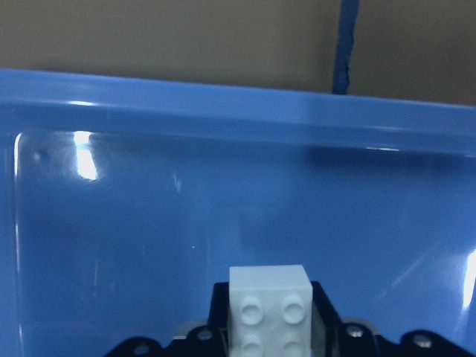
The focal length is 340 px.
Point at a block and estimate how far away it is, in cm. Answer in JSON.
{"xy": [270, 297], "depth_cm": 13.3}
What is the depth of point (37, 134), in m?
0.173
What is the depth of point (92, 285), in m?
0.190
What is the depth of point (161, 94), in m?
0.146
